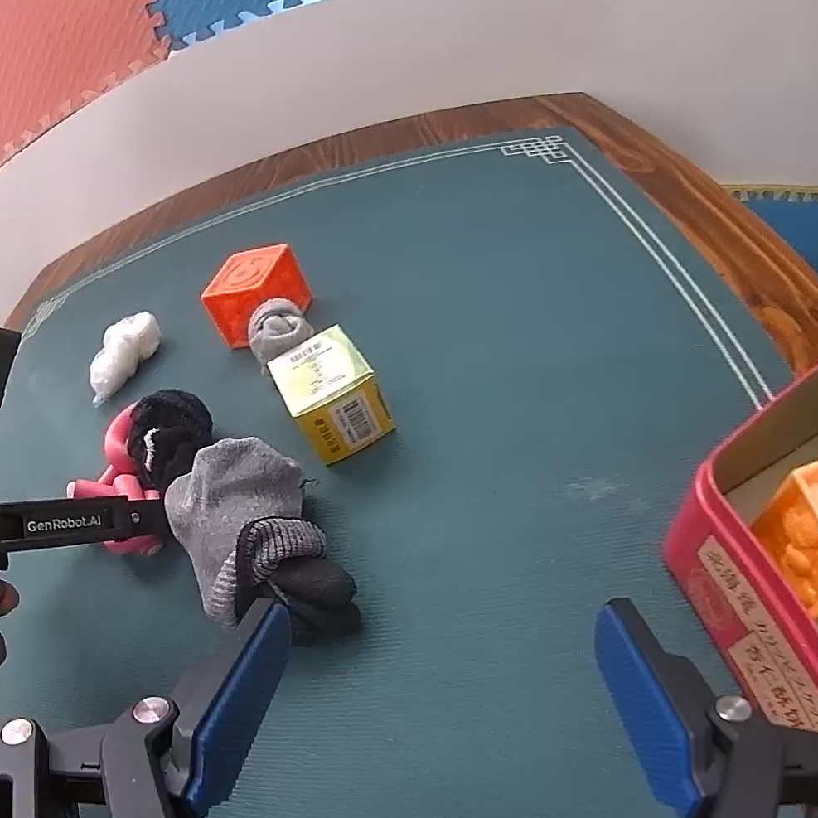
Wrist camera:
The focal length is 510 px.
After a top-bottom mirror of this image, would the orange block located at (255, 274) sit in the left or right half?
left
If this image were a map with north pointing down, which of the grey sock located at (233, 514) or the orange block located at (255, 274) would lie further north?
the grey sock
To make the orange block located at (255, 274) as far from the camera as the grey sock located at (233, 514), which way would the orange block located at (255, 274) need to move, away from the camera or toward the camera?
toward the camera
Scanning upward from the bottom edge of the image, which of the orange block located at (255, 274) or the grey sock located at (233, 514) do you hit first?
the grey sock
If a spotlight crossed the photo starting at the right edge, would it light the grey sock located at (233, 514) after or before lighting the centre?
after
